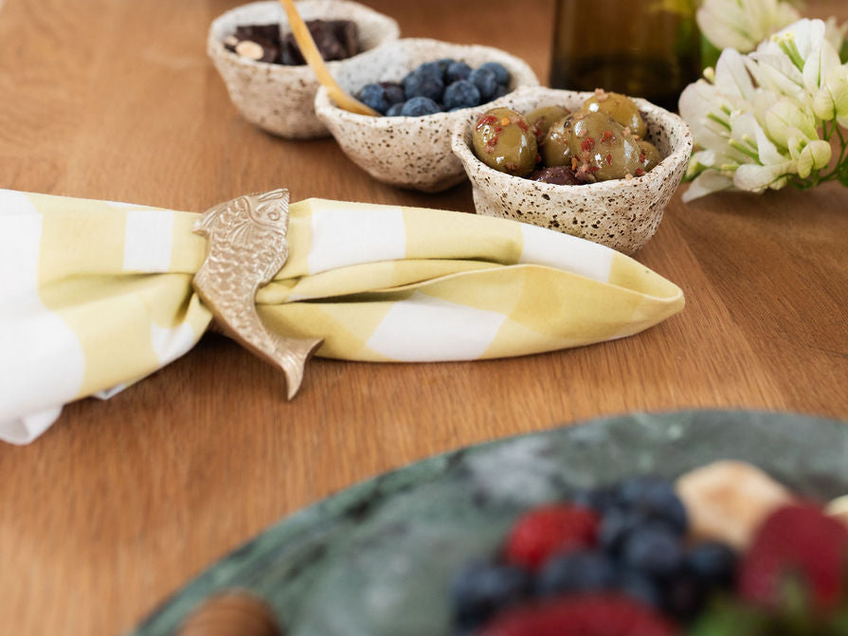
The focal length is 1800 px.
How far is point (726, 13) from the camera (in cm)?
90.5
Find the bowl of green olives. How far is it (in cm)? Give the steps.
Position in the image: (574, 162)
Endpoints: (452, 144), (681, 176)
Size in pixels = √((681 − 452)² + (176 − 144)²) = 231 px
Actual size ≈ 9.9 cm
Distance from the camera = focal length × actual size / size in pixels = 1800 × 9.9 / 231 = 77.1 cm
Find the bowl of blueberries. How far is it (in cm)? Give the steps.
Position in the image: (417, 106)
Endpoints: (338, 141), (515, 57)
Size in pixels = √((515 − 338)² + (141 − 57)²) = 196 px
Actual size ≈ 9.0 cm
Distance from the camera = focal length × actual size / size in pixels = 1800 × 9.0 / 196 = 82.7 cm
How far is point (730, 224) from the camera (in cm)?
83.5
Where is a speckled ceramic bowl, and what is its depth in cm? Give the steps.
Position in the image: (586, 201)
Endpoints: (466, 172), (678, 184)
Size in pixels = √((678 − 466)² + (184 − 172)²) = 212 px
Actual size ≈ 8.9 cm
Distance from the camera = focal length × actual size / size in pixels = 1800 × 8.9 / 212 = 75.6 cm
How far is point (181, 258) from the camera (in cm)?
73.5
